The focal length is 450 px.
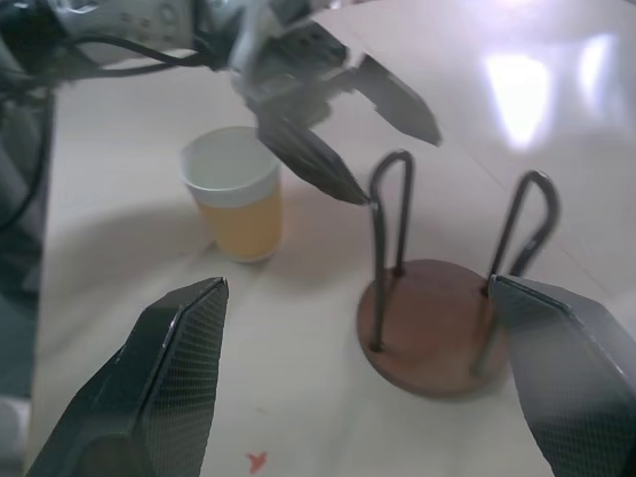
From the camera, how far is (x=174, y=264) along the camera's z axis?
35.7 cm

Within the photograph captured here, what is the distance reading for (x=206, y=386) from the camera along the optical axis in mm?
83

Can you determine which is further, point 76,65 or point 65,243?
point 65,243

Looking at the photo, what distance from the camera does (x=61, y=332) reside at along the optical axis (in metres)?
0.322

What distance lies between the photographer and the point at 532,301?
0.085 meters

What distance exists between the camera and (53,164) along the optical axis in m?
0.450

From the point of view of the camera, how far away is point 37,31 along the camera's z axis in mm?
272

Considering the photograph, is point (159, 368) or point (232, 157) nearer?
point (159, 368)

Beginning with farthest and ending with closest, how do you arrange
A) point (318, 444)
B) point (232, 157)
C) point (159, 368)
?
point (232, 157), point (318, 444), point (159, 368)

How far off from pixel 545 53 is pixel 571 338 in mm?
572

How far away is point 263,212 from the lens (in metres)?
0.323

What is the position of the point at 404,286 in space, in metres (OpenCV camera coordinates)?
(0.061, 0.034, 0.320)

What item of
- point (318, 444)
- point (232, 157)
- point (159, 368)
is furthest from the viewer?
point (232, 157)

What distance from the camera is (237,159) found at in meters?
0.328

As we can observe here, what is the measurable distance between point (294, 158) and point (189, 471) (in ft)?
0.639

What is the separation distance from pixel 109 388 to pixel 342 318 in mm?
255

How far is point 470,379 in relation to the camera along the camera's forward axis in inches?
10.67

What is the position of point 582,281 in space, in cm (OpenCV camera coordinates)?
(18.7, 3.1, 31.6)

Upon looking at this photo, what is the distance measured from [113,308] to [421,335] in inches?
8.81

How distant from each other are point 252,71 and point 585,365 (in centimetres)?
23.4

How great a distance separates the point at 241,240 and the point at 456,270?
15.8 cm

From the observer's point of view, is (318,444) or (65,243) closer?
(318,444)

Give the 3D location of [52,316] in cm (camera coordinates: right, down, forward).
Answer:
(-19.8, 5.8, 33.1)
